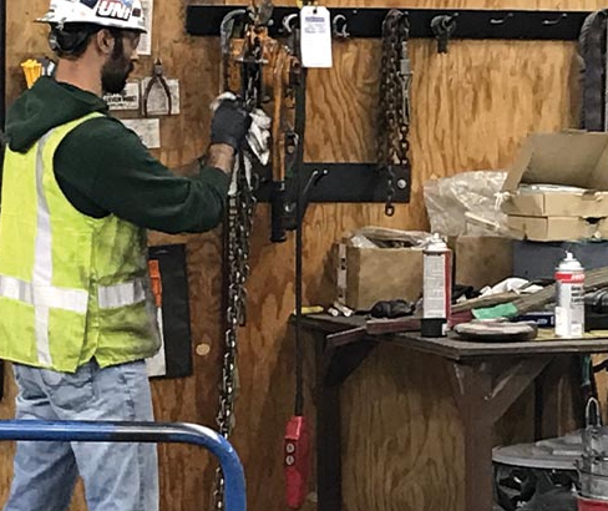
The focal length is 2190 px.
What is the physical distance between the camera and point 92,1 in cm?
580

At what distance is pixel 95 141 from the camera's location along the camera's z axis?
564cm

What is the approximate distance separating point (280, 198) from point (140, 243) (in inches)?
39.8

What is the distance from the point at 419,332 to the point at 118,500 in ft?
3.32

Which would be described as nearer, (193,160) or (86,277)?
(86,277)

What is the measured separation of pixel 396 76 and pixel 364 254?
60 centimetres

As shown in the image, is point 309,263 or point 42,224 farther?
point 309,263

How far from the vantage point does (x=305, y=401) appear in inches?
272

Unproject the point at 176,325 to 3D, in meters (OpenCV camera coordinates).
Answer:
(-0.39, 0.21, 6.70)

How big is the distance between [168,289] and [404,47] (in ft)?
3.44

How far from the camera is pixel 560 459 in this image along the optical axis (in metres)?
6.67

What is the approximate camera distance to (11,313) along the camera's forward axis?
5.86m

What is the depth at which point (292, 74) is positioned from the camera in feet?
22.1

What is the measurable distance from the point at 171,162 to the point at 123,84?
727mm

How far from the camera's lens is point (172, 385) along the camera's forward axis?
6778 mm

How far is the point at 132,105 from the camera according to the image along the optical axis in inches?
263

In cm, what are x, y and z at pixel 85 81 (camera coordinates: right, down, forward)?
(-58, -46, 584)

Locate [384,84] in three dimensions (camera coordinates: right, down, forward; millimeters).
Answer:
(251, -534, 6835)

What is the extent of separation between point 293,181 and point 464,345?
1.10 metres

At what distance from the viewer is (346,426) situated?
696 centimetres
